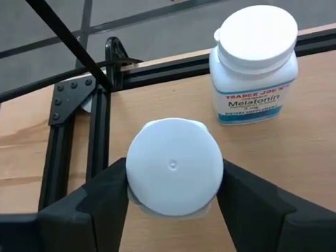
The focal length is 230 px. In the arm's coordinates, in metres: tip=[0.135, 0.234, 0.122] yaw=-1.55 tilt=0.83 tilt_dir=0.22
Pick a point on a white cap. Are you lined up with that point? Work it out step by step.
White cap: at (175, 164)
Where the gripper would land if lowered straight down: (172, 167)
Error right in the picture: about 0.004 m
Error up in the picture: about -0.005 m
Picture right, in the arm's axes = (cos(yaw), sin(yaw)) = (cos(-1.55), sin(-1.55)) = (0.021, -1.000)
Picture up, in the arm's axes = (-sin(yaw), cos(yaw)) = (1.000, 0.021)
Move = error right * picture right + error up * picture up = 0.004 * (0.021, -1.000) + (-0.005) * (1.000, 0.021) = (-0.005, -0.004) m
Goal = tip + move = (0.135, 0.234) + (-0.005, -0.004) = (0.130, 0.230) m
Distance to move = sqrt((-0.005)^2 + (-0.004)^2) = 0.006 m
Lined up (within 0.02 m)? 0.006 < 0.02, so yes
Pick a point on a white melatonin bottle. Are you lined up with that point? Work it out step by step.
White melatonin bottle: at (253, 66)
Where the gripper would land if lowered straight down: (172, 167)
Error right in the picture: about 0.046 m
Error up in the picture: about 0.050 m
Picture right, in the arm's axes = (cos(yaw), sin(yaw)) = (cos(-1.55), sin(-1.55)) = (0.021, -1.000)
Picture up, in the arm's axes = (-sin(yaw), cos(yaw)) = (1.000, 0.021)
Move = error right * picture right + error up * picture up = 0.046 * (0.021, -1.000) + 0.050 * (1.000, 0.021) = (0.051, -0.045) m
Goal = tip + move = (0.135, 0.234) + (0.051, -0.045) = (0.186, 0.189) m
Distance to move = sqrt(0.051^2 + (-0.045)^2) = 0.068 m
Lined up (within 0.02 m)? 0.068 >= 0.02, so no
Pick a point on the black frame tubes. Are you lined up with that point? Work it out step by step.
Black frame tubes: at (77, 48)
Where the gripper would land if lowered straight down: (172, 167)
Error right in the picture: about -0.073 m
Error up in the picture: about 0.105 m
Picture right, in the arm's axes = (cos(yaw), sin(yaw)) = (cos(-1.55), sin(-1.55)) = (0.021, -1.000)
Picture up, in the arm's axes = (-sin(yaw), cos(yaw)) = (1.000, 0.021)
Move = error right * picture right + error up * picture up = -0.073 * (0.021, -1.000) + 0.105 * (1.000, 0.021) = (0.103, 0.075) m
Goal = tip + move = (0.135, 0.234) + (0.103, 0.075) = (0.238, 0.309) m
Distance to move = sqrt(0.103^2 + 0.075^2) = 0.127 m
Lined up (within 0.02 m)? 0.127 >= 0.02, so no
